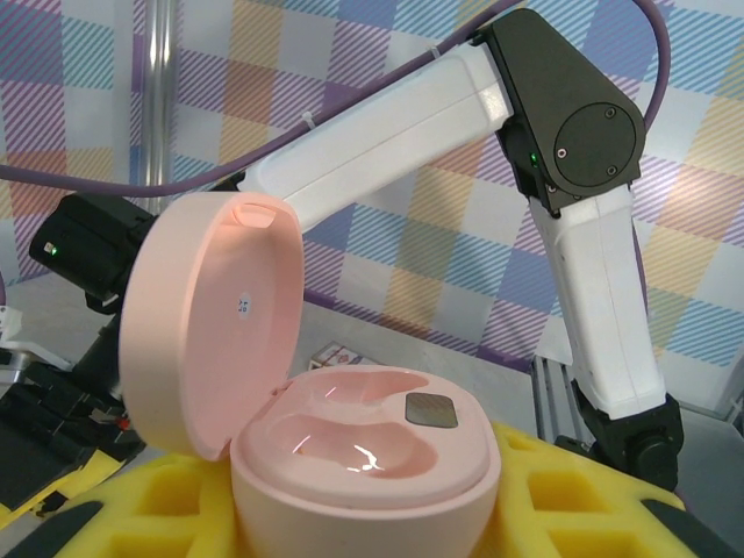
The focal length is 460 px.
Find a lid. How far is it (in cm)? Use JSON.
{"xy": [236, 330], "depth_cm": 8.0}
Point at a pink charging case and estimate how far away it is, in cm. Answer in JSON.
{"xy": [360, 462], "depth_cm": 6.5}
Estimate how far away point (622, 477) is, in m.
0.067
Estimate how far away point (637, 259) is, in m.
0.326
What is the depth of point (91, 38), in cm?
65.6
